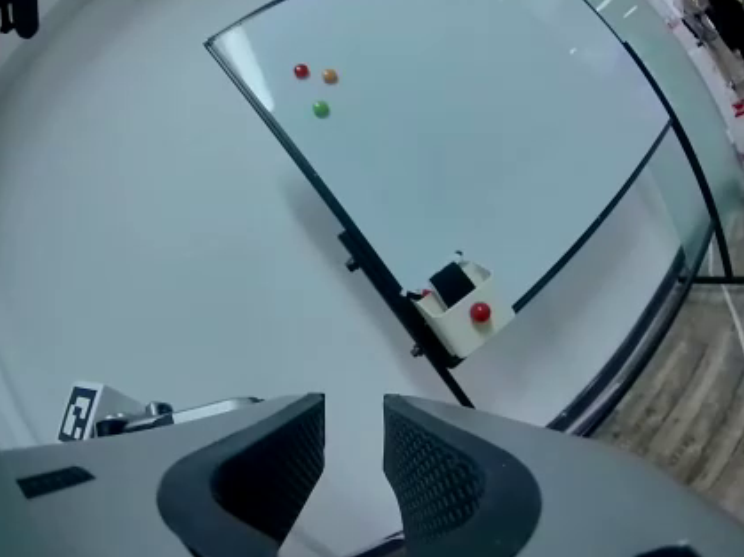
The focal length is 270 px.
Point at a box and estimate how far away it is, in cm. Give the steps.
Location: (460, 307)
Edges: (435, 332), (495, 284)
Size in the image = √((495 - 435)² + (332 - 284)²) = 77 px
Actual size ≈ 11.7 cm
Depth = focal length · actual size / size in the image = 270 · 11.7 / 77 = 41.0 cm
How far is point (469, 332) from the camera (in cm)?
37.9
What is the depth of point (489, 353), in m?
0.86
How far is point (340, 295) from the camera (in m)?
0.84
